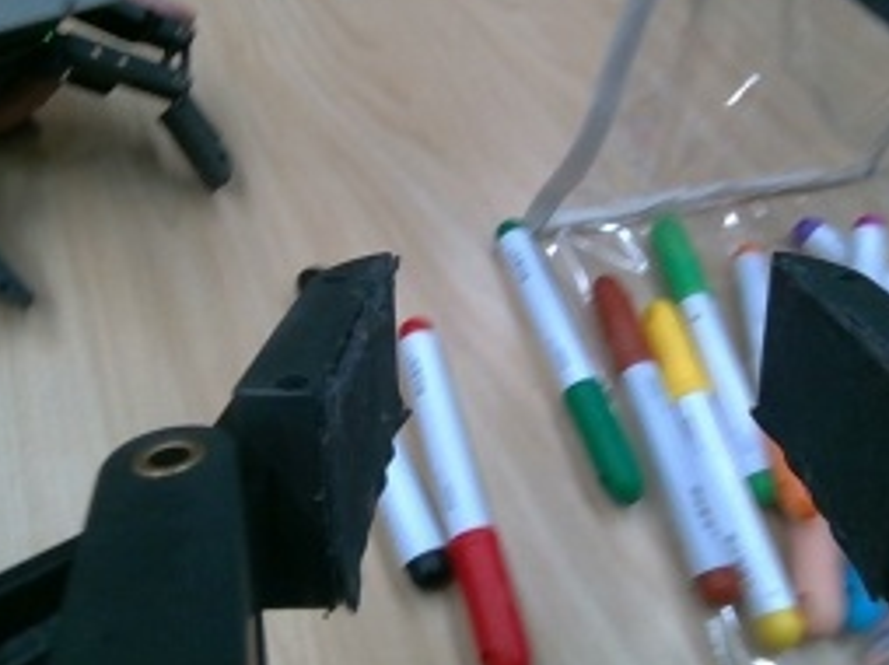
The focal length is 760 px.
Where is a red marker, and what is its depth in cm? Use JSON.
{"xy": [701, 526], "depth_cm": 25.9}
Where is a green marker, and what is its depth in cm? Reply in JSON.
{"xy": [586, 400], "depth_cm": 28.6}
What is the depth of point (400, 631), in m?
0.239
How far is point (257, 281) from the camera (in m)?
0.319
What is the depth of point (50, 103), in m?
0.372
